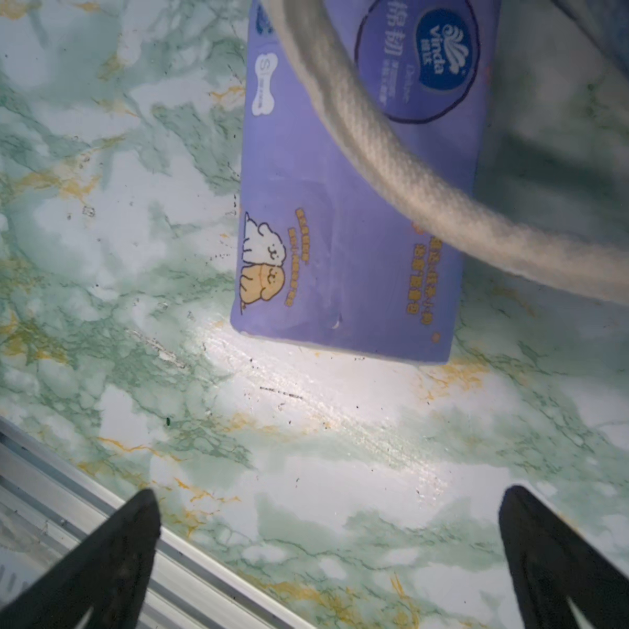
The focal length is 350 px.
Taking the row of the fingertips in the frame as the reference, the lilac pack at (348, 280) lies above it.
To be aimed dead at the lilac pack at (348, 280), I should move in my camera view up.
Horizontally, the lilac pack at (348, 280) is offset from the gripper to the right.
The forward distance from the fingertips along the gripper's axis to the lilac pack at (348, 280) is 69 mm.
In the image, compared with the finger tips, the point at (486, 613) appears lower.
